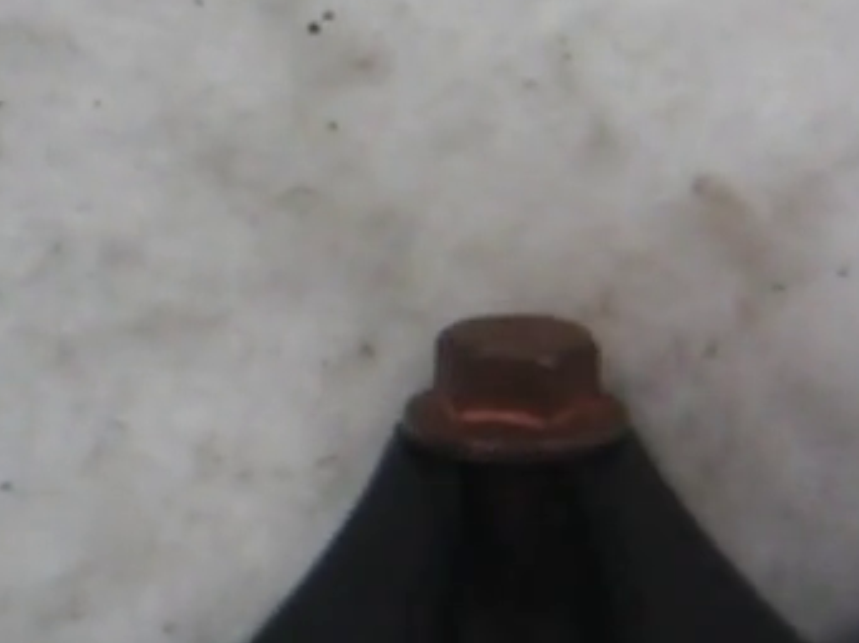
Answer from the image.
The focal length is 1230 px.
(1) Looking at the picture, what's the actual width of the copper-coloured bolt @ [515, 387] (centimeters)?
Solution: 1.7
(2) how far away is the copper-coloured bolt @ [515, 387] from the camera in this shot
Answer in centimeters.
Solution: 10.9
